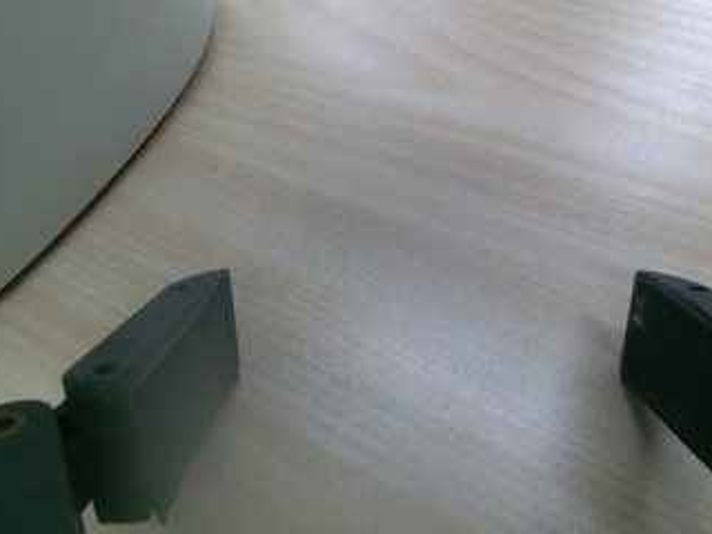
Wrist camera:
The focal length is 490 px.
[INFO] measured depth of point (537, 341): 11.2 cm.
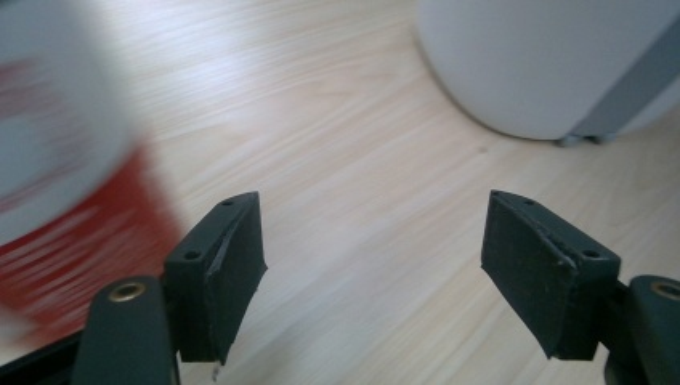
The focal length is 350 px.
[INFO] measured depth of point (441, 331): 15.3 cm.
